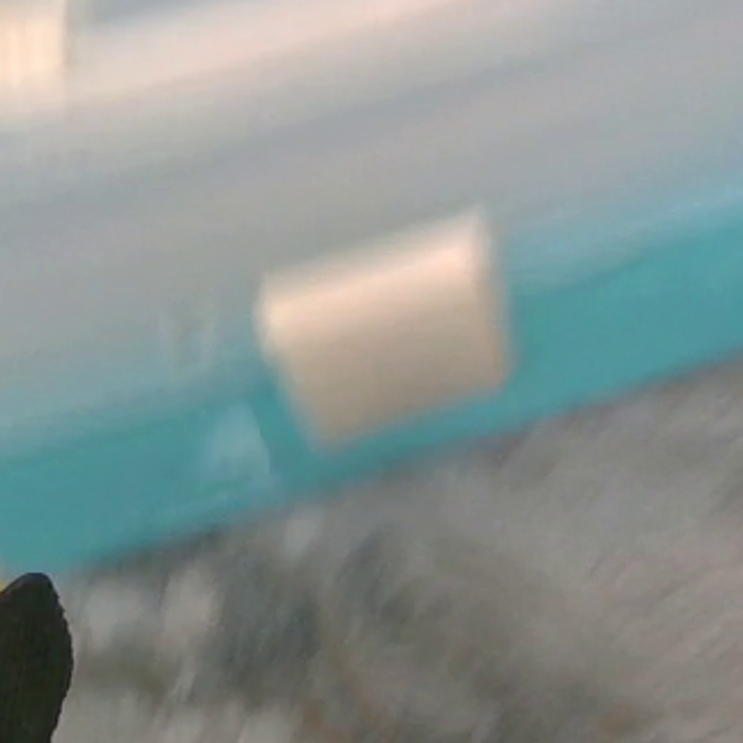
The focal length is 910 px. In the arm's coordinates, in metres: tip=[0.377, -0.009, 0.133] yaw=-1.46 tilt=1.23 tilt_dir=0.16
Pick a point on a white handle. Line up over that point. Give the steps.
White handle: pixel (279, 14)
Spot straight below the gripper: below the image
Error right in the image: about -0.043 m
Error up in the image: about 0.129 m
Image right, in the arm's axes = (cos(yaw), sin(yaw)) = (cos(-1.46), sin(-1.46)) = (0.111, -0.994)
Image up, in the arm's axes = (-sin(yaw), cos(yaw)) = (0.994, 0.111)
Move = error right * image right + error up * image up = -0.043 * (0.111, -0.994) + 0.129 * (0.994, 0.111) = (0.123, 0.057) m
New position = tip + move = (0.377, -0.009) + (0.123, 0.057) = (0.500, 0.048) m
Length of the move = sqrt(0.123^2 + 0.057^2) = 0.136 m
Lined up already (within 0.02 m)? 0.136 >= 0.02, so no
